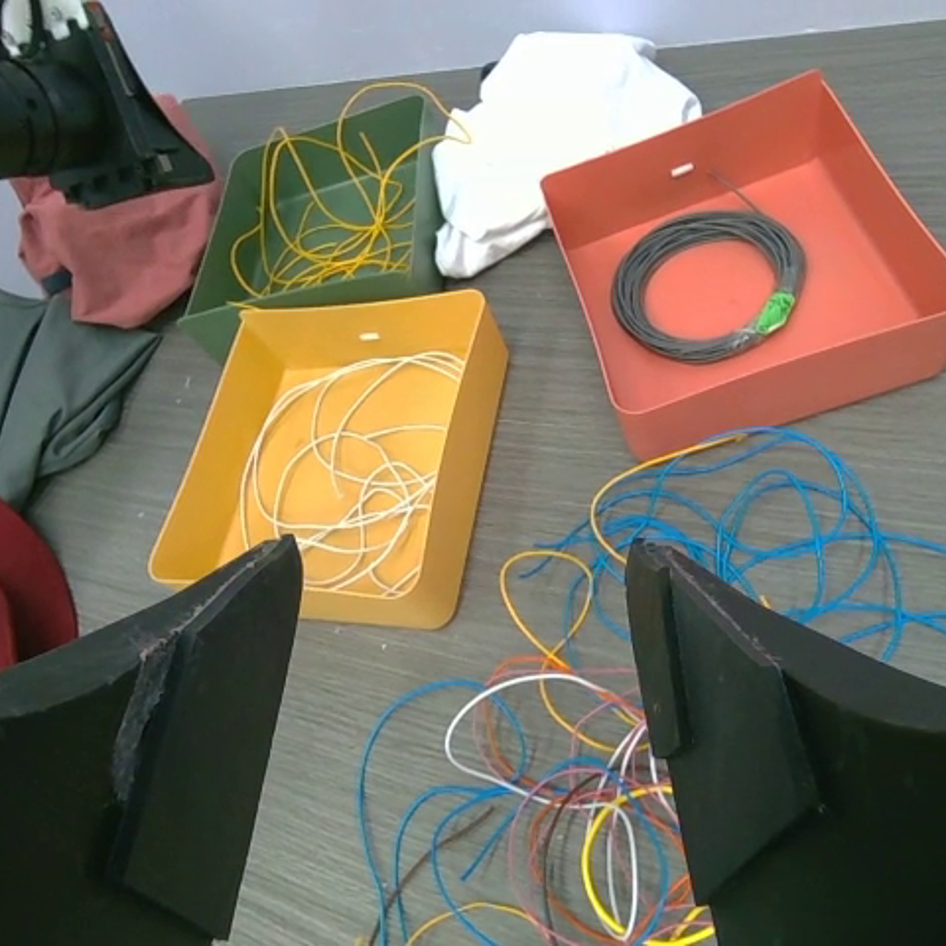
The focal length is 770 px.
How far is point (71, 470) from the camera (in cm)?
61.5
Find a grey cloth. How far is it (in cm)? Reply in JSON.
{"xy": [8, 395], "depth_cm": 59.9}
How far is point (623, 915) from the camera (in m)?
0.340
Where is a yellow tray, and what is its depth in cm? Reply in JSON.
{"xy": [284, 349], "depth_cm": 56.0}
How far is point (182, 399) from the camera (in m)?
0.614
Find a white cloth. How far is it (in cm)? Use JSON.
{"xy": [568, 97], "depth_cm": 53.3}
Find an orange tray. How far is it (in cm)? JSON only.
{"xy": [787, 375], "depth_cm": 39.0}
